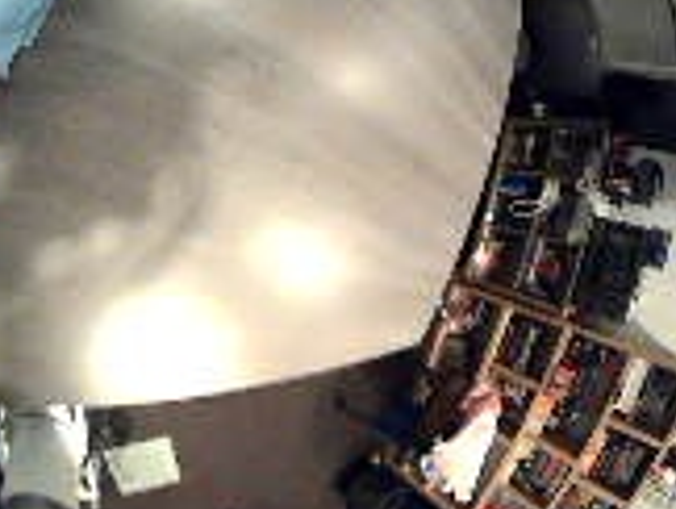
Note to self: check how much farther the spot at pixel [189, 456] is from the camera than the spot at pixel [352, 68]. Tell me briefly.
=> Roughly 31.6 inches.
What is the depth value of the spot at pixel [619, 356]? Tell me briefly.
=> Maybe 51.1 inches.
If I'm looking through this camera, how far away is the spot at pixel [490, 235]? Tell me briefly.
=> I'd say 77.3 inches.
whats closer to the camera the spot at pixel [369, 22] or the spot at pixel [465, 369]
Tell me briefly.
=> Should be the spot at pixel [369, 22].
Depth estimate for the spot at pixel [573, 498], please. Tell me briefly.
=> Approximately 46.6 inches.
